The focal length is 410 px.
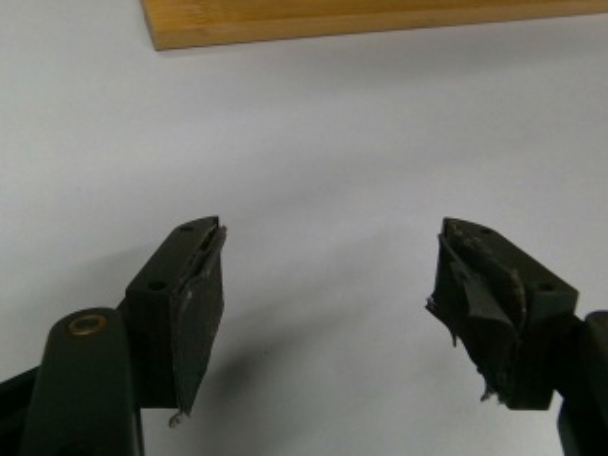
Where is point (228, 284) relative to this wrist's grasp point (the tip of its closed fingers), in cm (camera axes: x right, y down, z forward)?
(-3.2, 1.1, 2.1)

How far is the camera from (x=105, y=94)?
0.153 metres

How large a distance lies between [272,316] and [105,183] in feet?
0.237

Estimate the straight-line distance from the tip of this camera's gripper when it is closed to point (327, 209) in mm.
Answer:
45

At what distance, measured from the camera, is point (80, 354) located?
0.062m

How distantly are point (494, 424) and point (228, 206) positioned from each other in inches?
4.58

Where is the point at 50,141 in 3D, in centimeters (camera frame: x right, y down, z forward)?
(-8.8, -3.0, 14.0)

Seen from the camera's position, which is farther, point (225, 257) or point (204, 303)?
point (225, 257)

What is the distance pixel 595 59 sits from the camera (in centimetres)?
24.7

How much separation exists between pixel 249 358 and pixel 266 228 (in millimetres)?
45

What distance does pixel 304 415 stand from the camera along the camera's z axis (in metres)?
0.124

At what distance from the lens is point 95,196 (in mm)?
136

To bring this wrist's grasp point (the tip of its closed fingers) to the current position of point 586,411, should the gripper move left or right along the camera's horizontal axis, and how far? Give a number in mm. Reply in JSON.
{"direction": "right", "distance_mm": 36}

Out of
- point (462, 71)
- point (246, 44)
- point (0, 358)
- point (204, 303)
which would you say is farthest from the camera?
point (462, 71)

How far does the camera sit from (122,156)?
14.4cm

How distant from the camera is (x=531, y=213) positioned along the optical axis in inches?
7.13

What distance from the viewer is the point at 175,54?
17.0 centimetres

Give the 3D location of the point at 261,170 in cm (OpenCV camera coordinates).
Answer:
(-1.6, -2.2, 15.6)

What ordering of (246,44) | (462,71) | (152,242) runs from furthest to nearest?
(462,71), (246,44), (152,242)

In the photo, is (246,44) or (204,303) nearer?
(204,303)

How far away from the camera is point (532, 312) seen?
0.071m

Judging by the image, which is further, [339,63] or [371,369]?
[339,63]

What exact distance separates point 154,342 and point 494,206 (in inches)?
6.09

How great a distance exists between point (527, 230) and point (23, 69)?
209 millimetres

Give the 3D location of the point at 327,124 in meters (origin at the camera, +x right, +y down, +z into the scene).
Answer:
(0.010, -0.044, 0.174)

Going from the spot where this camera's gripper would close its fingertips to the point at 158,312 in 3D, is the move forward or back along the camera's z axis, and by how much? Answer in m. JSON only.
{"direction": "back", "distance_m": 0.044}

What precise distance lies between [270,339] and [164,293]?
0.067m
